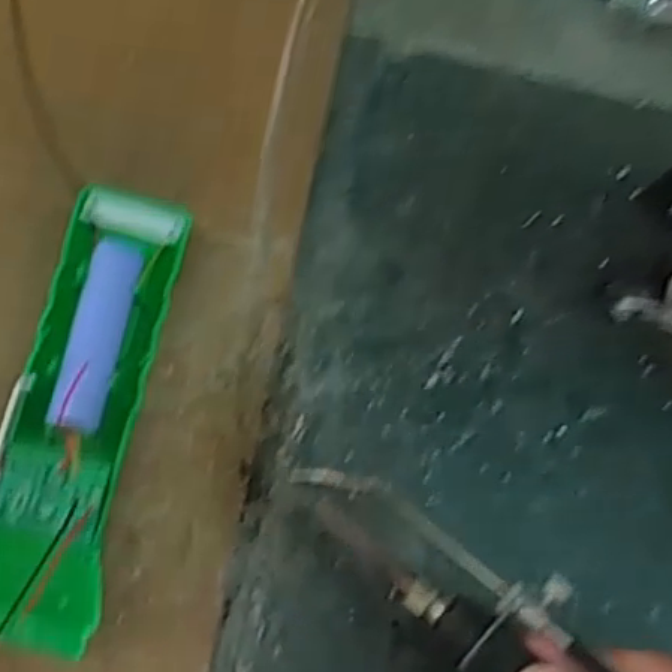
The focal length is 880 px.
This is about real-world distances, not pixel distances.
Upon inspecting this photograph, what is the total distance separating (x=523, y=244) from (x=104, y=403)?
175 millimetres

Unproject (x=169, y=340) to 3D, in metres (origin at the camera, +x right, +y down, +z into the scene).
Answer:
(-0.062, 0.002, 0.318)

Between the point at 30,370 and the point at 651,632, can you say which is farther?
the point at 651,632

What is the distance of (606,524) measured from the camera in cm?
35.0

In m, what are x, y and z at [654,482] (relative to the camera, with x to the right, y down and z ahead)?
(0.117, 0.057, 0.356)

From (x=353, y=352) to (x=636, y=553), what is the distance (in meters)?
0.129

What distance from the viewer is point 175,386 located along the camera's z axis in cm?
31.5

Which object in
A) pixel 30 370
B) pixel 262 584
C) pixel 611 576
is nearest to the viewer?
pixel 30 370

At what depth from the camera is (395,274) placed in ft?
1.146

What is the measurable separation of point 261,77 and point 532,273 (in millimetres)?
128

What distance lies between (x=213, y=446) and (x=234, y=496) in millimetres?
20

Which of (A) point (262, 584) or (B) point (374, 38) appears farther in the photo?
(B) point (374, 38)

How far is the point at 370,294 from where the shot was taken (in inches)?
13.58

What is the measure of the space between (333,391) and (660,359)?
0.407 ft

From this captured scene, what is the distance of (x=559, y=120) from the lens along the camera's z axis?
372 mm

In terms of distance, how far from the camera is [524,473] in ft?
1.131

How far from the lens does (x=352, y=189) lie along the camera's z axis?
1.148ft

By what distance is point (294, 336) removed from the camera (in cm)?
33.4

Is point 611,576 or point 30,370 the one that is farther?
point 611,576

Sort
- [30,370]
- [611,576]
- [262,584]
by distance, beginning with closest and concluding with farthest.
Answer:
[30,370], [262,584], [611,576]

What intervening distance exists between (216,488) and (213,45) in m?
0.169

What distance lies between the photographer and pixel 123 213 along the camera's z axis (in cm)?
31.1

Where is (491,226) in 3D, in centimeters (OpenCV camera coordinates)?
(5.7, -4.1, 35.9)
